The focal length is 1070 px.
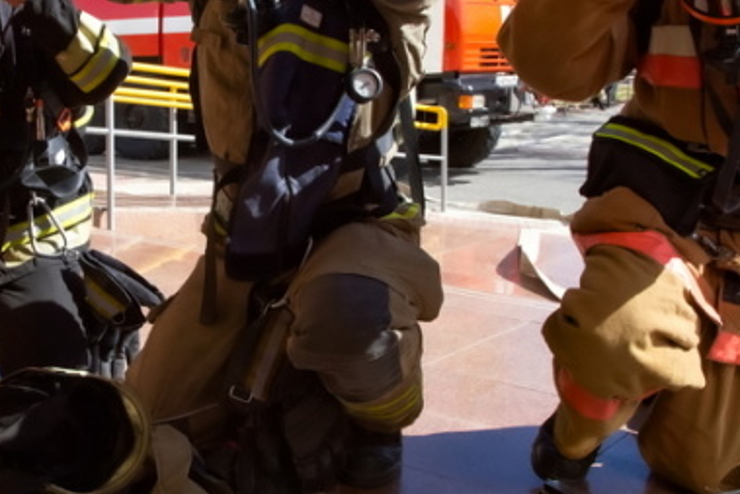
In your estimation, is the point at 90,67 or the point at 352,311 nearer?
the point at 352,311

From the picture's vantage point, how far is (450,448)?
10.8 ft

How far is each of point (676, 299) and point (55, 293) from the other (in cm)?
181

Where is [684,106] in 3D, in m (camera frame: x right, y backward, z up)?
(0.79, -2.89, 0.36)

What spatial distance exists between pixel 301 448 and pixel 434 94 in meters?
9.65

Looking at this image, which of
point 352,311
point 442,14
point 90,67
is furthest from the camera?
point 442,14

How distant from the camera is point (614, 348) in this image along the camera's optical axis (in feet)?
8.80

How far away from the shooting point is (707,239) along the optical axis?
2.95 metres

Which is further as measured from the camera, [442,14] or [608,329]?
[442,14]

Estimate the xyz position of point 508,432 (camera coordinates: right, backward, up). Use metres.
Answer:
(0.42, -3.44, -0.57)

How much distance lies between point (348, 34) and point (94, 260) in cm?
130

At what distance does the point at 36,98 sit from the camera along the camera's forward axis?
11.1ft

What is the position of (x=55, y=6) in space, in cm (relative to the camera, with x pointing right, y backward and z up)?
(-97, -318, 74)

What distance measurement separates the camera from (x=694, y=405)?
9.78 feet

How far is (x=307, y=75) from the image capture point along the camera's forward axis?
269cm

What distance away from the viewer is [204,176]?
12271 millimetres

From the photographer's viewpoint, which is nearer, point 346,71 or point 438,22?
point 346,71

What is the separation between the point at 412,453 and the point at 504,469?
26cm

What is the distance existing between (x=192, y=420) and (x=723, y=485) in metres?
1.35

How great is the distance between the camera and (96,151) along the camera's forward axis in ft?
45.8

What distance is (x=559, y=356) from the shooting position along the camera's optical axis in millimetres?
2854

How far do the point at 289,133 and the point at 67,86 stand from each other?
3.55 ft

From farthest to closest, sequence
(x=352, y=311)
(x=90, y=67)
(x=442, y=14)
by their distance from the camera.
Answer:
(x=442, y=14) → (x=90, y=67) → (x=352, y=311)
